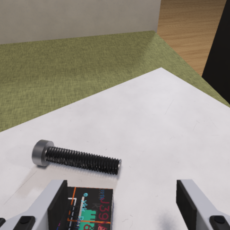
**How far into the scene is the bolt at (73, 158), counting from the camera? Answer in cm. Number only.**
23.3

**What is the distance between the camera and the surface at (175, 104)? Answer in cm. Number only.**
33.4

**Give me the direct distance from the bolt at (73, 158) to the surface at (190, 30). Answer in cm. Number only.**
256.4

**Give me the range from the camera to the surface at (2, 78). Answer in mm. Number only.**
400

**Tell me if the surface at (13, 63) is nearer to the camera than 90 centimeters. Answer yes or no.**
yes

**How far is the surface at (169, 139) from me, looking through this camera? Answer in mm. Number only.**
279

